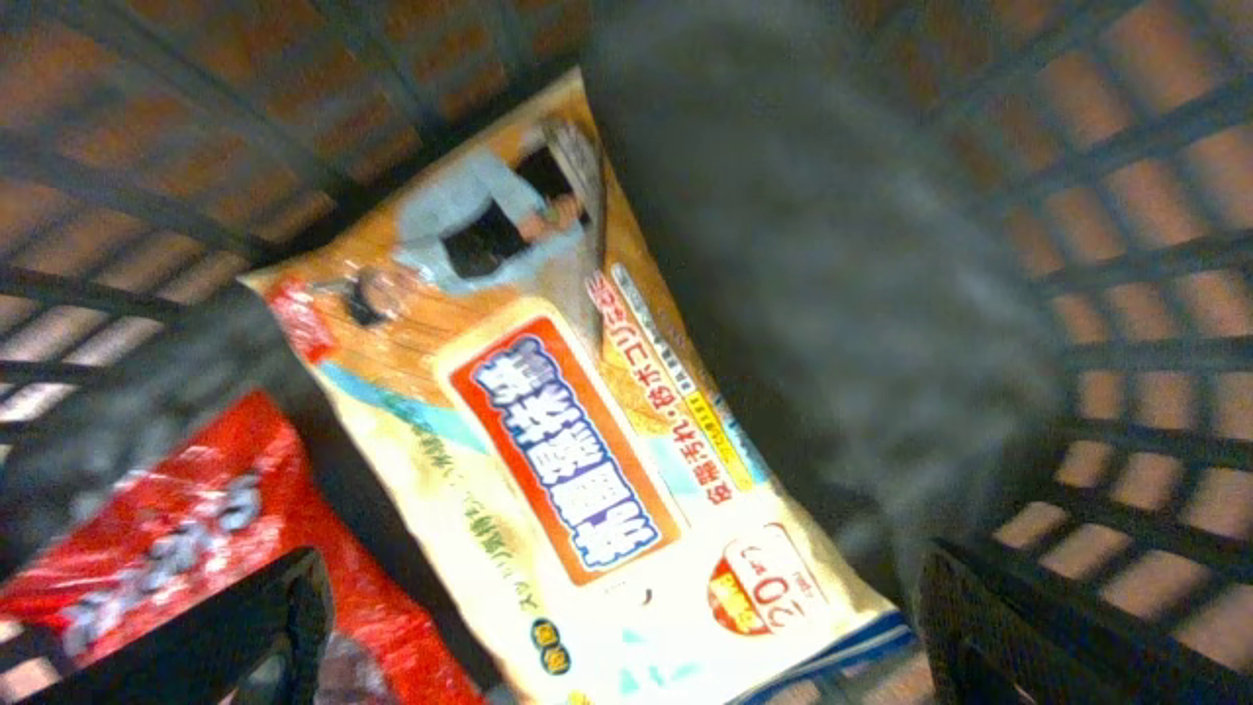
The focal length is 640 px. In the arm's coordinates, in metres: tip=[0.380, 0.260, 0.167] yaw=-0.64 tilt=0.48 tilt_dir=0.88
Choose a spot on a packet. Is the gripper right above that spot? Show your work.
Packet: pixel (650, 580)
Spot straight below the gripper: (615, 462)
Error right in the picture: about 0.013 m
Error up in the picture: about -0.040 m
Picture right, in the arm's axes = (cos(yaw), sin(yaw)) = (cos(-0.64), sin(-0.64)) = (0.802, -0.597)
Picture up, in the arm's axes = (-sin(yaw), cos(yaw)) = (0.597, 0.802)
Move = error right * picture right + error up * picture up = 0.013 * (0.802, -0.597) + (-0.040) * (0.597, 0.802) = (-0.013, -0.040) m
Target = tip + move = (0.380, 0.260) + (-0.013, -0.040) = (0.367, 0.220) m
Length of the move = sqrt((-0.013)^2 + (-0.040)^2) = 0.042 m
Lined up (within 0.02 m)? 0.042 >= 0.02, so no
